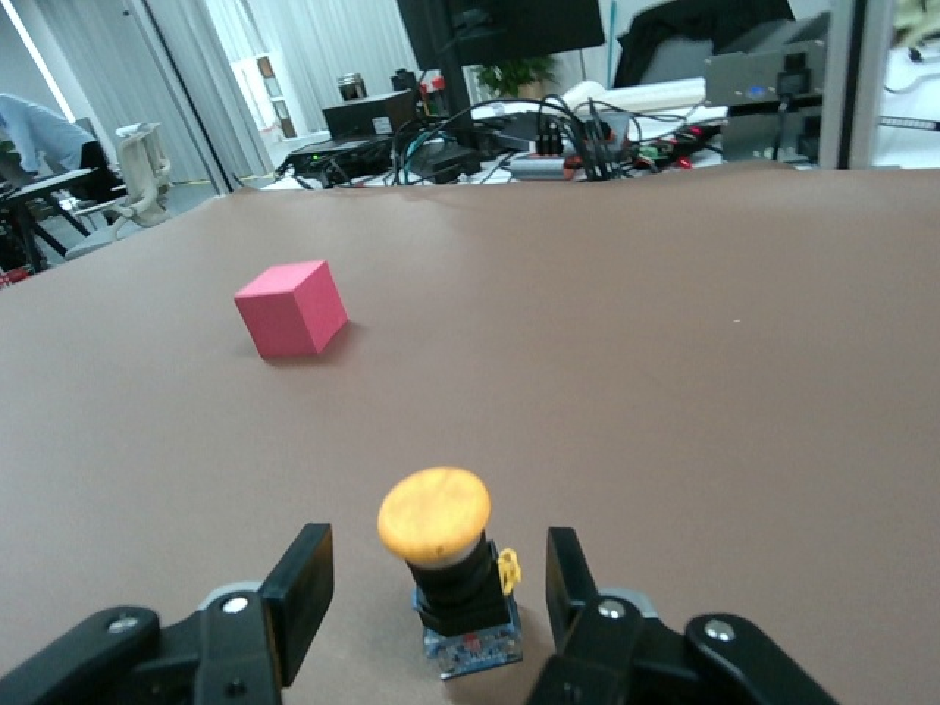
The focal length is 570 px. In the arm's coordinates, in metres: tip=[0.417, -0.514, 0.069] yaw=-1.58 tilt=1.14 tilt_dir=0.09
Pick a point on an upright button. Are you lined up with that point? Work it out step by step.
Upright button: at (445, 560)
Spot straight below the gripper: below the picture
Gap right in the picture: about 0.001 m
Gap up in the picture: about 0.007 m
Picture right, in the arm's axes = (cos(yaw), sin(yaw)) = (cos(-1.58), sin(-1.58)) = (-0.009, -1.000)
Picture up, in the arm's axes = (-sin(yaw), cos(yaw)) = (1.000, -0.009)
Move = gap right * picture right + gap up * picture up = 0.001 * (-0.009, -1.000) + 0.007 * (1.000, -0.009) = (0.007, -0.001) m
Goal = tip + move = (0.417, -0.514) + (0.007, -0.001) = (0.424, -0.515) m
Length of the move = sqrt(0.007^2 + (-0.001)^2) = 0.007 m
Lined up (within 0.02 m)? 0.007 < 0.02, so yes
